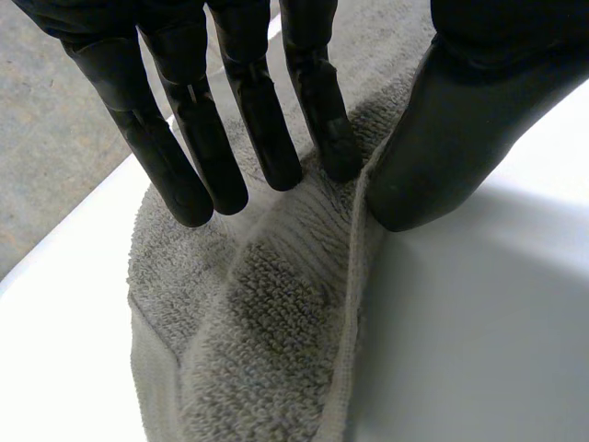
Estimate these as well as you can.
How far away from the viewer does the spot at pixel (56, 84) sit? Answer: 21.9 in
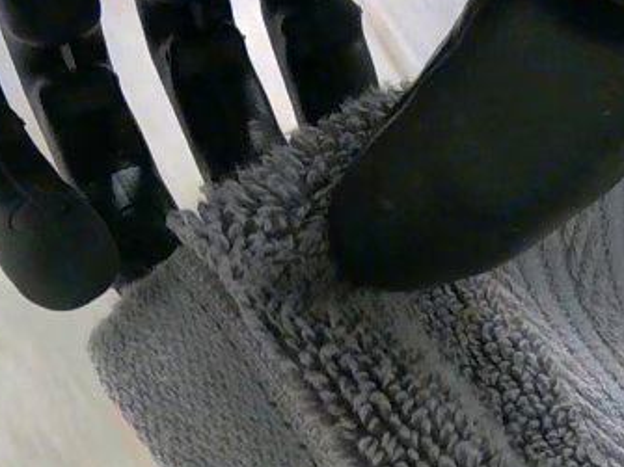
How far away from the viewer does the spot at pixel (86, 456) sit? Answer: 21.2 in
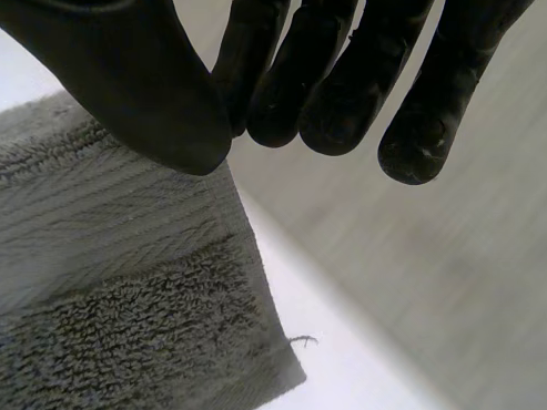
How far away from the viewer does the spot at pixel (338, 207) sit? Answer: 24.6 in
